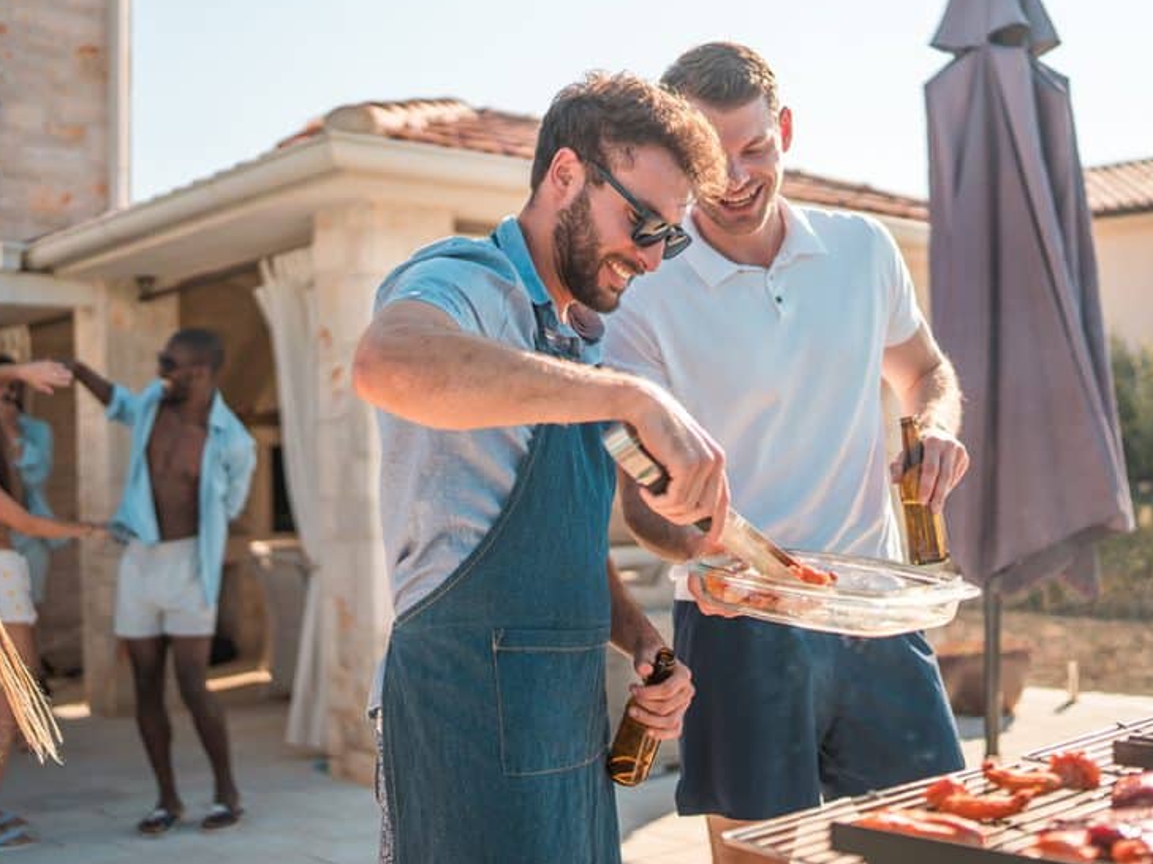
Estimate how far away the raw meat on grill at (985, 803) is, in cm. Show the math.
Edge pixels: (925, 792), (1024, 809)
Physical size ≈ 13.3 cm
Size in pixels = √((1024 − 925)² + (809 − 792)²) = 100 px
Focal length ≈ 1510 px
Distance = focal length × physical size / size in pixels = 1510 × 13.3 / 100 = 200.8 cm
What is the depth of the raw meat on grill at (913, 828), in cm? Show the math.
Edge pixels: (858, 817), (987, 836)
Physical size ≈ 15.4 cm
Size in pixels = √((987 − 858)² + (836 − 817)²) = 130 px
Distance = focal length × physical size / size in pixels = 1510 × 15.4 / 130 = 178.9 cm
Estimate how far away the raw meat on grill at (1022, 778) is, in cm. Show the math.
Edge pixels: (983, 773), (1062, 782)
Physical size ≈ 11.5 cm
Size in pixels = √((1062 − 983)² + (782 − 773)²) = 80 px
Distance = focal length × physical size / size in pixels = 1510 × 11.5 / 80 = 217.1 cm
